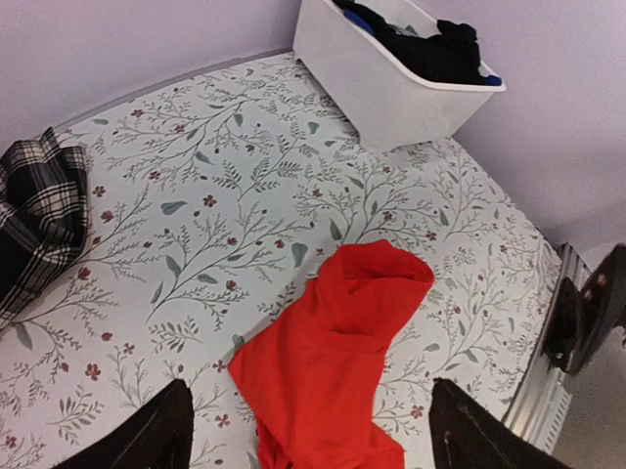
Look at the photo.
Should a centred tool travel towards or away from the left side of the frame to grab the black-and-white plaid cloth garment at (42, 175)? towards
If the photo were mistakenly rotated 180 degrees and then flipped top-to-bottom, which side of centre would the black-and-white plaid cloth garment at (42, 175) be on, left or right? right
